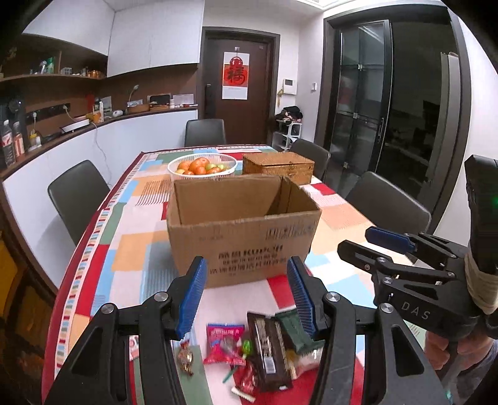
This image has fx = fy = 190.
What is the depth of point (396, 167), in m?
1.25
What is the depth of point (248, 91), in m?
2.15
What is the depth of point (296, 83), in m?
2.04
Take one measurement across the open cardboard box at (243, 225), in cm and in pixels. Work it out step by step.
True span ≈ 20.6 cm
Edges: (241, 175), (247, 282)
Apparent span = √((247 - 241)² + (282 - 175)²) = 107 px
